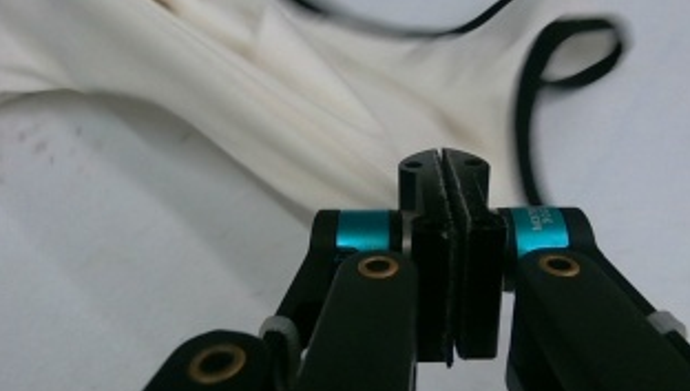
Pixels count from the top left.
Prompt: is the surface at (23, 266) closer than 44 cm to the camera
Write 1 for yes and 0 for no.
Response: 1

Prompt: closest to cam between the surface at (596, 51) and the surface at (140, 162)?
Response: The nearer one is the surface at (140, 162).

Prompt: Measure the surface at (425, 142) to the surface at (684, 118), straight line. Roughly is fine.
Response: 13 cm

Prompt: In this picture, how far from the camera is the surface at (425, 142)? Roughly is fine.
Response: 21 cm from the camera.

Prompt: How much farther off is the surface at (684, 118) than the surface at (259, 272)? Roughly is fine.
Response: Around 4 cm, I think.

Prompt: How far does the surface at (215, 206) lie from the point of view of this shot? Roughly is fine.
Response: Roughly 19 cm.

